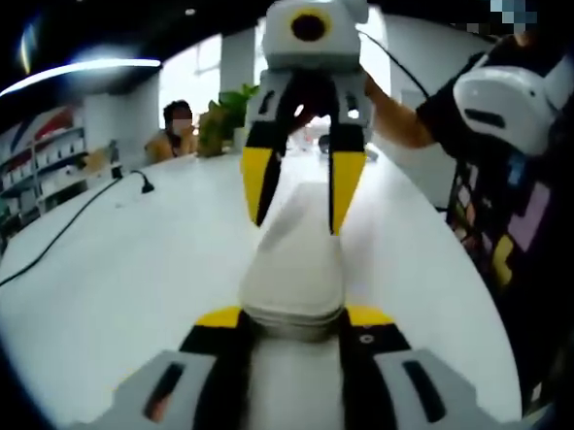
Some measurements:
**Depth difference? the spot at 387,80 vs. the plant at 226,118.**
about 38.7 inches

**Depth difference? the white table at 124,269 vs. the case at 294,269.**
about 1.6 inches

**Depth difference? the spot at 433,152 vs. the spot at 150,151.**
about 25.7 inches

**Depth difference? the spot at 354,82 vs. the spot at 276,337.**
about 1.1 inches

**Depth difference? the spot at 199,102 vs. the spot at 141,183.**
about 91.9 inches

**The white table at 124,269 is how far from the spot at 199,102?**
about 142.0 inches

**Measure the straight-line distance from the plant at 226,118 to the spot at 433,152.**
about 86.8 inches

